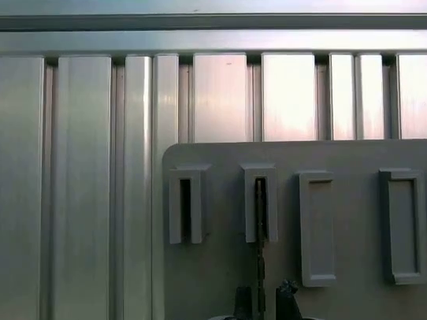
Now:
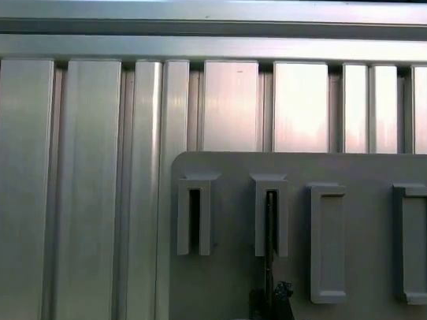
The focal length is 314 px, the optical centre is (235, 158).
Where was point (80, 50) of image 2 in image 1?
[70, 46]
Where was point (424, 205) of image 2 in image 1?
[409, 188]
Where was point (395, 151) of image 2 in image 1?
[381, 137]
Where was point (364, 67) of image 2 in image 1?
[350, 56]
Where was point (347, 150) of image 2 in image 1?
[335, 138]
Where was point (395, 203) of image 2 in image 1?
[381, 187]
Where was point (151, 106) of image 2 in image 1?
[142, 100]
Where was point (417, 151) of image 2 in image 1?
[403, 136]
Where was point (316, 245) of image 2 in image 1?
[306, 231]
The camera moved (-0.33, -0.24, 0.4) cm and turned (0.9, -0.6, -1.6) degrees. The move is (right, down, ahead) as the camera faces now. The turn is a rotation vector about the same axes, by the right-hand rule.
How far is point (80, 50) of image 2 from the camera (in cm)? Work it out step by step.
Match in image 1: (70, 46)
Lens distortion: small
Corrected for the turn = (70, 46) rotated by (-0.9, 0.6, 1.6) degrees = (78, 48)
Parallax in x = 78 - 80 = -2 px, too small to triangulate
Depth ≈ 17.3 cm
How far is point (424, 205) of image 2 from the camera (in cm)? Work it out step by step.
Match in image 1: (409, 188)
Lens distortion: small
Corrected for the turn = (409, 188) rotated by (-0.9, 0.6, 1.6) degrees = (413, 198)
Parallax in x = 413 - 424 = -11 px
Pixels from centre = 413 - 235 = 178 px
Depth = (focal length × move right - pixels from centre × move ahead) / parallax = (314 × (-0.33) - 178 × 0.4) / (-11) = (-103.62 - 71.2) / (-11) = -174.82 / (-11) = 15.9 cm
